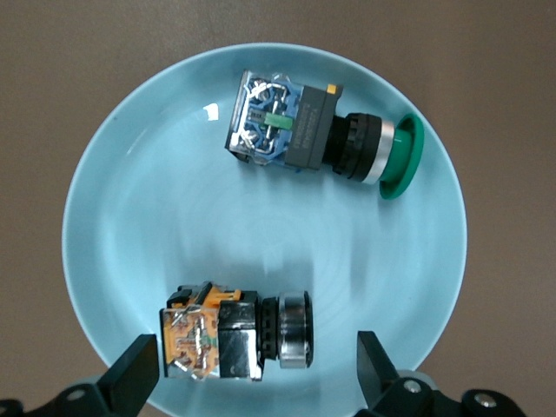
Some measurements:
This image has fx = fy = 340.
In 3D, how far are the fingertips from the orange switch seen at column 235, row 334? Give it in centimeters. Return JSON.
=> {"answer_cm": 2.3}
